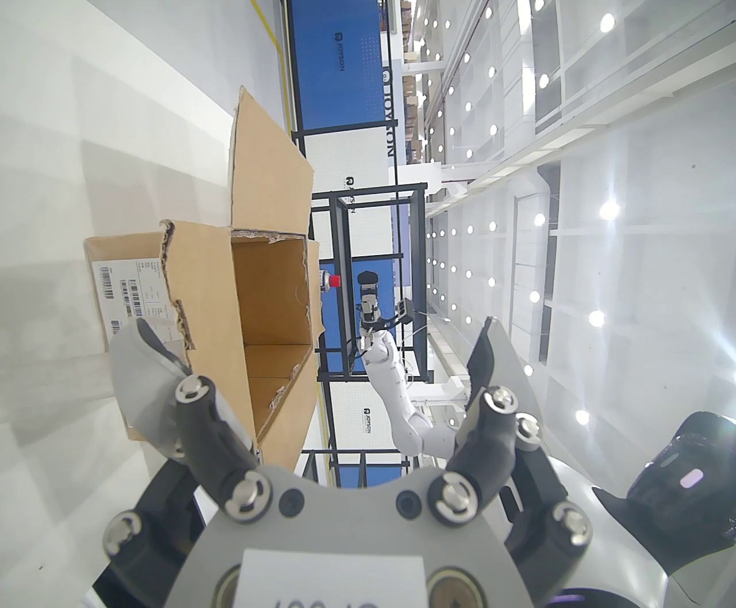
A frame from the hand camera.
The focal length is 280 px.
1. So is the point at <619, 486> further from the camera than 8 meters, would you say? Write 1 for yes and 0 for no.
0
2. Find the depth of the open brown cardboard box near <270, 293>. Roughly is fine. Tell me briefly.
It's roughly 0.6 meters from the lens.
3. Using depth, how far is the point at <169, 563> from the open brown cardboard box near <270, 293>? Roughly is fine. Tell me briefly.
Best guess: 0.5 meters.
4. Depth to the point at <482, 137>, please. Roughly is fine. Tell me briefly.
Somewhere near 5.3 meters.
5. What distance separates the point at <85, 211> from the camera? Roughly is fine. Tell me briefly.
Somewhere near 0.3 meters.
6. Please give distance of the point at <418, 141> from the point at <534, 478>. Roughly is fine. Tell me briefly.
The distance is about 7.2 meters.
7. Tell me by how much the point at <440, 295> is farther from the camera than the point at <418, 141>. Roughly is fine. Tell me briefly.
My estimate is 1.3 meters.
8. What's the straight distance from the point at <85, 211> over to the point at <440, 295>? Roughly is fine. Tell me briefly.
approx 7.6 meters
